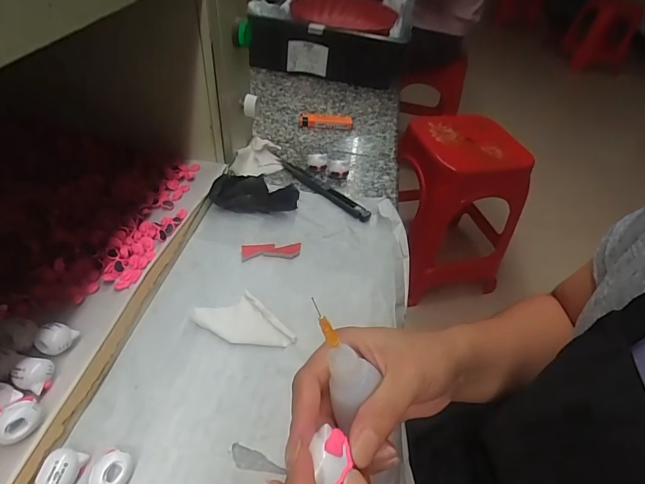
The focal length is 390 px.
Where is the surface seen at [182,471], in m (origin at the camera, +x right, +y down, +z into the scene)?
(-0.089, 0.146, 0.251)

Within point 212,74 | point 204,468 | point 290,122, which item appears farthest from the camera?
point 290,122

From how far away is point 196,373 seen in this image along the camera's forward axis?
29.8 centimetres

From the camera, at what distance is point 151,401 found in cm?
28.1

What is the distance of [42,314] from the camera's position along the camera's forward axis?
12.03 inches

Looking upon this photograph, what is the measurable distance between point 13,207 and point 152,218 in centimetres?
11.3

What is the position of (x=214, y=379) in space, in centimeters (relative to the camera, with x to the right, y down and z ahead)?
(-8.1, 10.3, 29.6)

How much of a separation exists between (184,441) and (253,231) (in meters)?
0.21

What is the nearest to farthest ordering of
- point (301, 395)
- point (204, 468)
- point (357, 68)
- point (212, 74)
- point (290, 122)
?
point (301, 395)
point (204, 468)
point (212, 74)
point (290, 122)
point (357, 68)

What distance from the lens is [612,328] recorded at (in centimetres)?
21.7

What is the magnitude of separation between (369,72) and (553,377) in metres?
0.75

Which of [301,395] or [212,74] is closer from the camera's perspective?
[301,395]

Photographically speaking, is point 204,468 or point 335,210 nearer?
point 204,468

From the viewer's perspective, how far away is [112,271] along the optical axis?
0.33 m

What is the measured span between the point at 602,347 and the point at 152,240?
1.133ft

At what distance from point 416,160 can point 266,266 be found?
2.940 ft

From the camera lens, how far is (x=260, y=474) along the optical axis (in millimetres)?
253

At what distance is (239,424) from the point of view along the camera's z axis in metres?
0.27

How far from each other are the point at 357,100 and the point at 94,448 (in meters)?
0.61

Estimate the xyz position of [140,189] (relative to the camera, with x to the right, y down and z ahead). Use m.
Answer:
(-0.187, -0.054, 0.405)

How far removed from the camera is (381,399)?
19.0cm

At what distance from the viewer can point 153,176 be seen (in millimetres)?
426

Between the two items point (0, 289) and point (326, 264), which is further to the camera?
point (326, 264)
